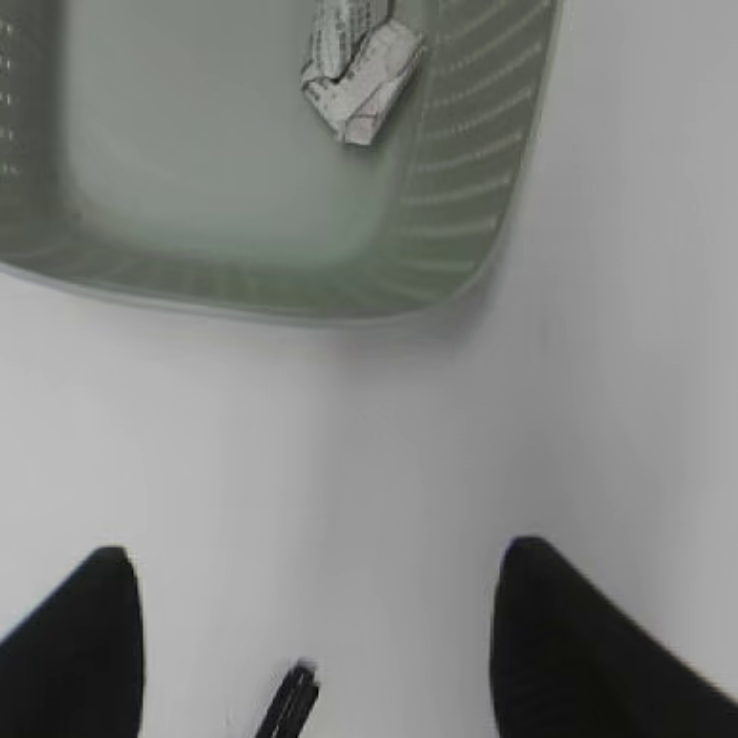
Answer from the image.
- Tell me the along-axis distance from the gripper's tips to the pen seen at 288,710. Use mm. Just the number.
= 151
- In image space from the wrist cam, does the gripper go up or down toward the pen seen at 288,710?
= down
